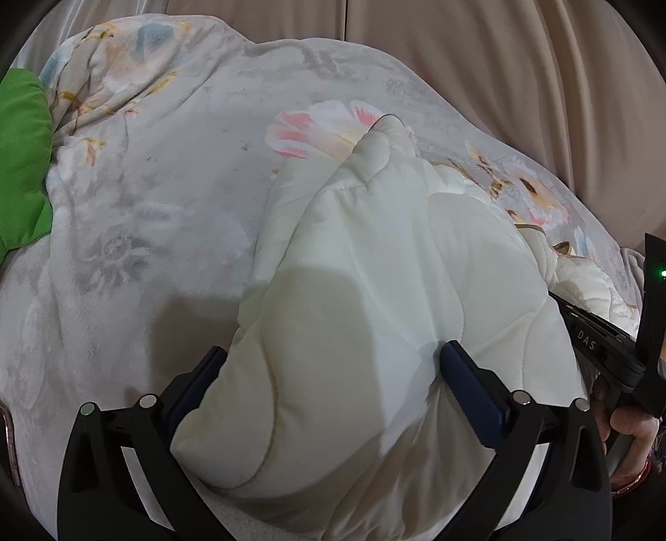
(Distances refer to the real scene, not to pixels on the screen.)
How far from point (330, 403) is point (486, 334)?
0.082 meters

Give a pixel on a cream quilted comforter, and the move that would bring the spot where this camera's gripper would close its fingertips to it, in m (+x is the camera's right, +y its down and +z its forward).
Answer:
(374,271), offset (0.017, -0.035, -0.031)

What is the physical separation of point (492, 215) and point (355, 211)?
99 mm

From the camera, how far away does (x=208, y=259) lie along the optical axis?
0.148 metres

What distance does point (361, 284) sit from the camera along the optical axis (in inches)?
3.77

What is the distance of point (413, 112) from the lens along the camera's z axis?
1.082 feet

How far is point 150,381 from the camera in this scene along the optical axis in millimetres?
97

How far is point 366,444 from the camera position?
0.074 meters

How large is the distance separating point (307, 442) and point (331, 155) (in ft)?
0.812

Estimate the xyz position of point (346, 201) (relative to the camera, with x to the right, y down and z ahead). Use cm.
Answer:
(0.6, -3.0, 10.5)

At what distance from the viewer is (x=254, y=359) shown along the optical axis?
0.079m

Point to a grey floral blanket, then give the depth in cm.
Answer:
(166, 187), 17.4 cm

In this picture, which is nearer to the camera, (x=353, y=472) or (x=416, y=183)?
(x=353, y=472)

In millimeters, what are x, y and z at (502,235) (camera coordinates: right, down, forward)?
(103, -22, 129)

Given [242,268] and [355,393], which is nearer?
[355,393]

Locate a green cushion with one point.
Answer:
(21, 166)

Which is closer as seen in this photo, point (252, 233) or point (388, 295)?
point (388, 295)

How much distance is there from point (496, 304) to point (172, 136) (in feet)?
1.065

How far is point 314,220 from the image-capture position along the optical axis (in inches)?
3.95

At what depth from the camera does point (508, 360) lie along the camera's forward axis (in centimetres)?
9.6
